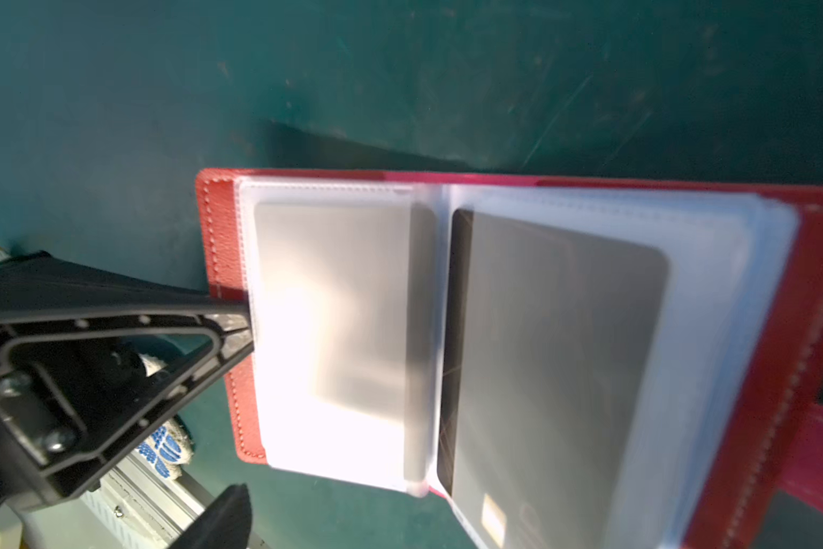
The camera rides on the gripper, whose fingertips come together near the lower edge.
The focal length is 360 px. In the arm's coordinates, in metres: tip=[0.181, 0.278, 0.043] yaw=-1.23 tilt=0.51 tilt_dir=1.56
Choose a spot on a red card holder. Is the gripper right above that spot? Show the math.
Red card holder: pixel (807, 324)
Spot straight below the gripper: (437, 461)
Error right in the image ≈ 0.070 m
Error up in the image ≈ 0.054 m
Image right, in the arm's axes = (cos(yaw), sin(yaw)) = (cos(-1.23), sin(-1.23)) = (0.334, -0.942)
Image up, in the arm's axes = (-sin(yaw), cos(yaw)) = (0.942, 0.334)
Move = error right × image right + error up × image up = 0.070 × (0.334, -0.942) + 0.054 × (0.942, 0.334) = (0.074, -0.048) m
Target = tip + move = (0.181, 0.278) + (0.074, -0.048) = (0.255, 0.230) m
Length of the move = √(0.074² + (-0.048)²) = 0.088 m
Lined up (within 0.02 m)? 0.088 ≥ 0.02, so no
